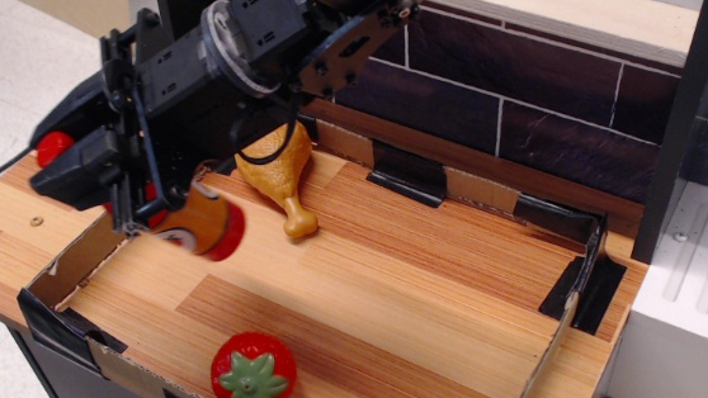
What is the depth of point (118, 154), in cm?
30.1
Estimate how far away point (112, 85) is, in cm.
32.0
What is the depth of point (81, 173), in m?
0.306
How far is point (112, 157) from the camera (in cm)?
30.1
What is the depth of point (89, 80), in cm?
32.1
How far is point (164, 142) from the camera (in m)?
0.304
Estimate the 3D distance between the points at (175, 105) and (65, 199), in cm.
7.5
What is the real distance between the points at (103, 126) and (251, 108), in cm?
7.7
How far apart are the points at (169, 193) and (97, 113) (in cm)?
6.4
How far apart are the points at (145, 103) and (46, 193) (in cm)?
6.0
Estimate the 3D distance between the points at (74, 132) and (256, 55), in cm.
10.3
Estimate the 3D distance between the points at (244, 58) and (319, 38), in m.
0.029
